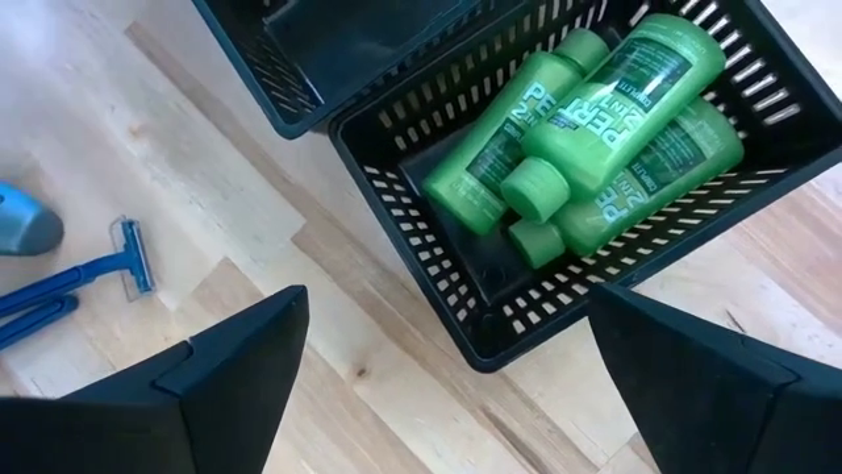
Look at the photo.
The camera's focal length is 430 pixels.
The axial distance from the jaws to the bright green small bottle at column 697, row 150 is 76 mm.
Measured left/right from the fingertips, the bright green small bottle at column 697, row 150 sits 101 mm right.
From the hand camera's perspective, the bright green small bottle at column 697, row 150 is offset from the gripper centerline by 28 mm up.
